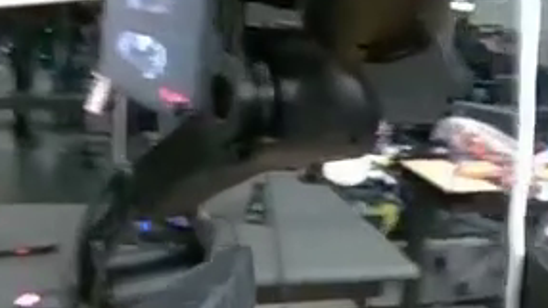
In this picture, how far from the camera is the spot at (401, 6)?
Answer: 0.20 m
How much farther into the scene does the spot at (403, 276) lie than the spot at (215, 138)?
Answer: 0.68 m
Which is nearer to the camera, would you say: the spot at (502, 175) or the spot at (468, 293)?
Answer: the spot at (502, 175)
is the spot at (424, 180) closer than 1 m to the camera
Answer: no
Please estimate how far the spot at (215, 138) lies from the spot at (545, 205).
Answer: 2.28 m
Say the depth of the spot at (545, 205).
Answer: 2.27 m
